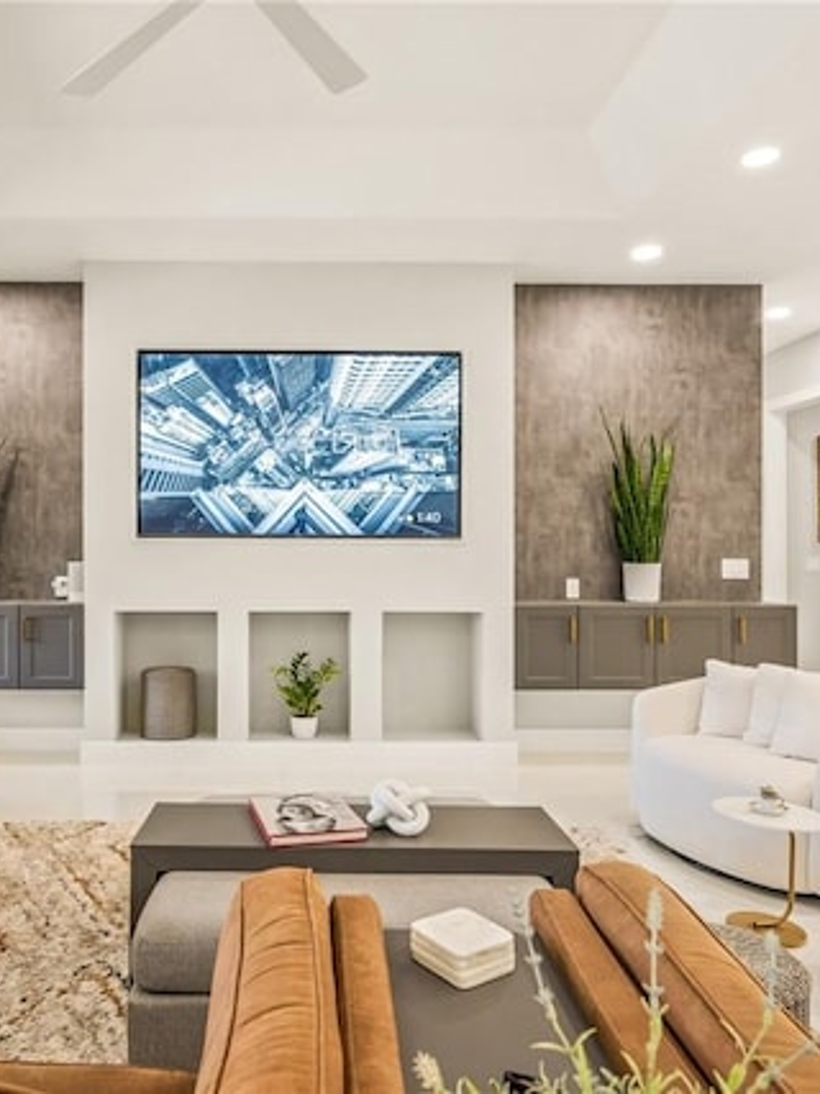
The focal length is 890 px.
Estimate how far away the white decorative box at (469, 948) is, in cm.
147.2
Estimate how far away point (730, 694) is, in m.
3.697
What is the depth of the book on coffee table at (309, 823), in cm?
245.1
